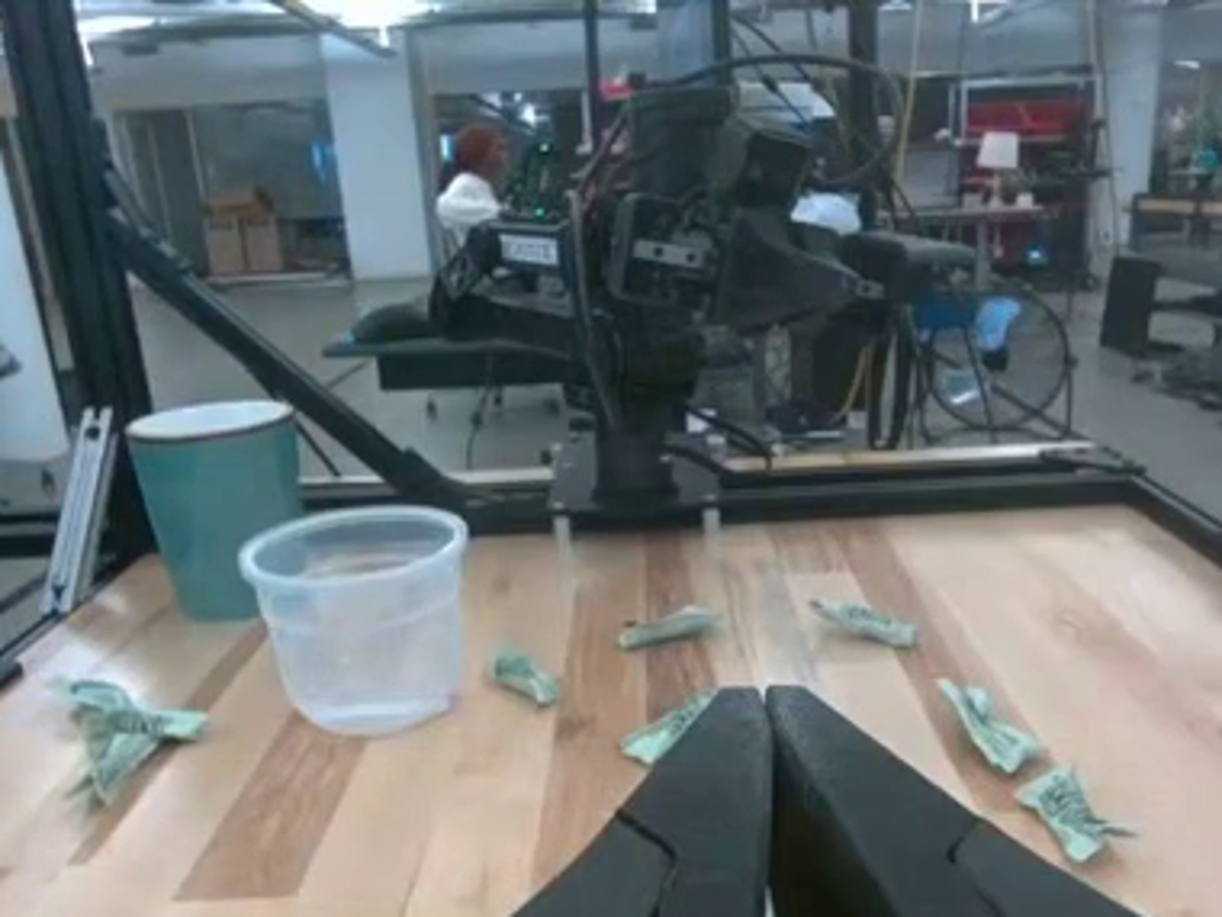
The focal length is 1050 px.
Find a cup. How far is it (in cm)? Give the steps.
Pixel: (213, 448)
Edge pixels: (206, 407), (239, 620)
Span in the image = sqrt((239 - 206)^2 + (620 - 407)^2) = 216 px
Real span ≈ 12.9 cm
Distance = focal length * real span / span in the image = 1050 * 12.9 / 216 = 62.7 cm
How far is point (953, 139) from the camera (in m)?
3.984
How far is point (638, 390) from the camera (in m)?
0.727
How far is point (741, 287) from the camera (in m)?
0.567
